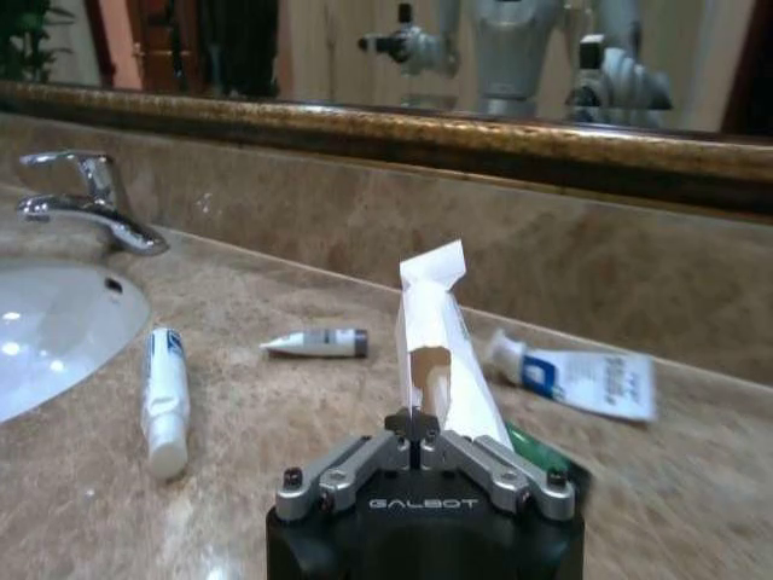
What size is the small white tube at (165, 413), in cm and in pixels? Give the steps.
True size ≈ 12.9 cm
Edges: (165, 328), (165, 479)
Size in pixels = 479 − 328 = 151 px
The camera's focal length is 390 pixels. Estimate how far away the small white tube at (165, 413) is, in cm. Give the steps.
Distance from the camera = focal length × true size / size in pixels = 390 × 12.9 / 151 = 33.3 cm
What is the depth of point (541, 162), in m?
0.423
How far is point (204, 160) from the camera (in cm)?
63.0
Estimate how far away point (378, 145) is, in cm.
49.6
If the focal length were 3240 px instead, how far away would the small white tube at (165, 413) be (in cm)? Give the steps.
Distance from the camera = focal length × true size / size in pixels = 3240 × 12.9 / 151 = 276.8 cm
